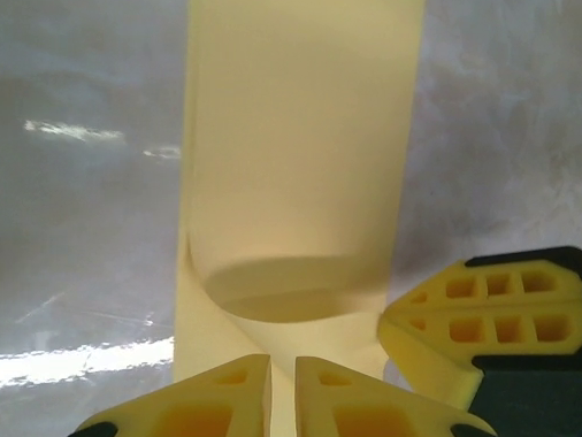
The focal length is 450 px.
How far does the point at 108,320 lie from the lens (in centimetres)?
13.0

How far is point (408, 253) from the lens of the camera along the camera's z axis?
20.3cm

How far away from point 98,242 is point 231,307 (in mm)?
50

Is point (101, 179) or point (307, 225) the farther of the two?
point (307, 225)

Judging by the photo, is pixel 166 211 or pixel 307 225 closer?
pixel 166 211

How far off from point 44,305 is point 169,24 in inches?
3.25

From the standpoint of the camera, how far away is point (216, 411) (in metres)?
0.07

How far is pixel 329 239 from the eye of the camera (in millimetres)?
173

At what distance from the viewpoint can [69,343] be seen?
0.12 meters

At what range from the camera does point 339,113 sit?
0.535ft

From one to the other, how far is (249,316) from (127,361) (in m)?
0.04

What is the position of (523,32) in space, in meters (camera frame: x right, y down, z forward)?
(0.113, -0.090, 0.219)

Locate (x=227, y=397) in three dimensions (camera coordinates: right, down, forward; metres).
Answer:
(-0.010, 0.028, 0.072)

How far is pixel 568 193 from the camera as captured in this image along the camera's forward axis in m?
0.28

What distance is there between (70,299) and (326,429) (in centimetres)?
8.8

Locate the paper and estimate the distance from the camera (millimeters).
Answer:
[301,140], 156 millimeters

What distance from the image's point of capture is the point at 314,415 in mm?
67

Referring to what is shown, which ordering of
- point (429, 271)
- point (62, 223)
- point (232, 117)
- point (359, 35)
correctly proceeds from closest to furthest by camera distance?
point (62, 223), point (232, 117), point (359, 35), point (429, 271)
